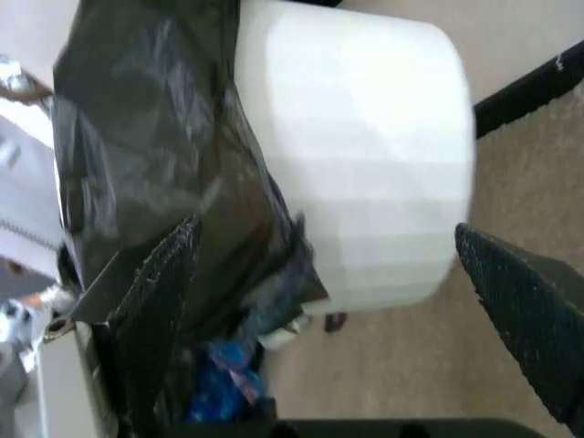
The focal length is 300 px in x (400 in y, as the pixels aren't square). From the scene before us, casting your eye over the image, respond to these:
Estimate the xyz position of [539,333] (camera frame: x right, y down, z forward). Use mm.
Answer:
(69, 23, 81)

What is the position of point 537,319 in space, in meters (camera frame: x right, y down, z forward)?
(0.069, 0.020, 0.081)

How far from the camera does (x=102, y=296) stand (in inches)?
2.96

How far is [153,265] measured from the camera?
87 millimetres

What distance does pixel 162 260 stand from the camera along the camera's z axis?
9.0cm

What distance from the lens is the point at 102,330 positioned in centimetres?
6.6

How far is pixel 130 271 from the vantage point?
3.32 inches

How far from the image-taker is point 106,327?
66mm

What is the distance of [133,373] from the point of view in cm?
7.2

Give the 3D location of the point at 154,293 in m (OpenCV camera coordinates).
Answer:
(-0.037, 0.015, 0.082)

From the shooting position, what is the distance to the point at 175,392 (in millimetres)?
701

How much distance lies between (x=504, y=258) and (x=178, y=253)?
105 millimetres

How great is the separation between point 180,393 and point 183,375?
35 mm

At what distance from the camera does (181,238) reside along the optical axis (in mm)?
103
